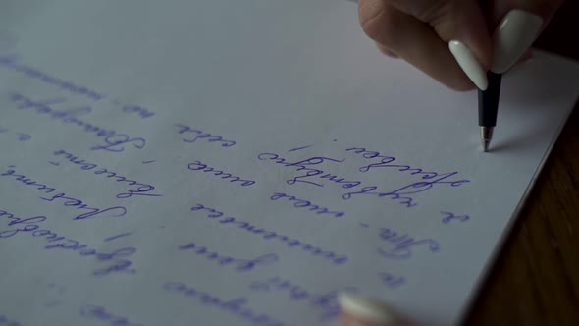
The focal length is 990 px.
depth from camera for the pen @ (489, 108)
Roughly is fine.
I'd say 0.36 m.

